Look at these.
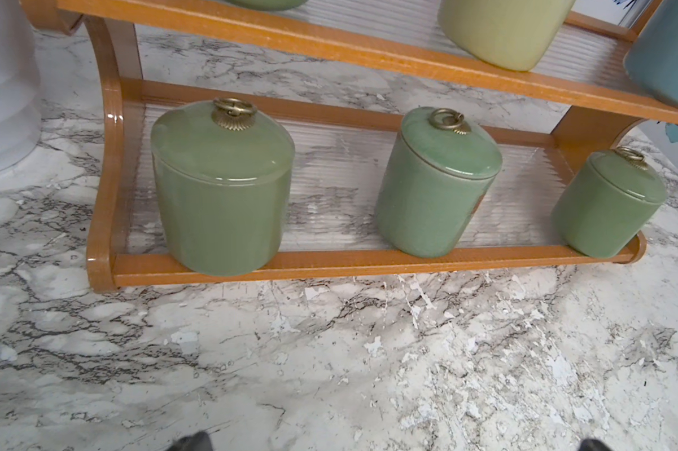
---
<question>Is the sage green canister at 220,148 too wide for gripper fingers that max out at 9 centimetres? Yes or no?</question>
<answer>no</answer>
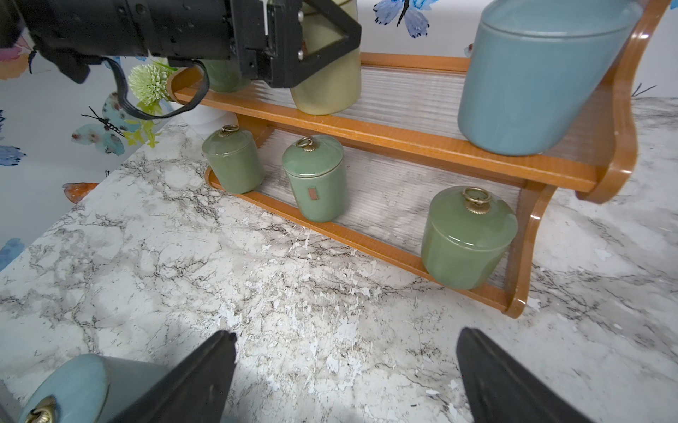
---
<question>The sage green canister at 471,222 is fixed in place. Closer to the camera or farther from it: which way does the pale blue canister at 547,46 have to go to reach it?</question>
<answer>farther</answer>
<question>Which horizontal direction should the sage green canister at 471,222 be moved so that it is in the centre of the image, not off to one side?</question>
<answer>left</answer>
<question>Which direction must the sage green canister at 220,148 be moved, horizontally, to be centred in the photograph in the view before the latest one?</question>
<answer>right</answer>
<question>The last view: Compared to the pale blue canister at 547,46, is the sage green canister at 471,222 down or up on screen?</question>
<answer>down</answer>
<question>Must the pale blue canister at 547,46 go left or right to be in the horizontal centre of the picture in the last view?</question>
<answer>left</answer>
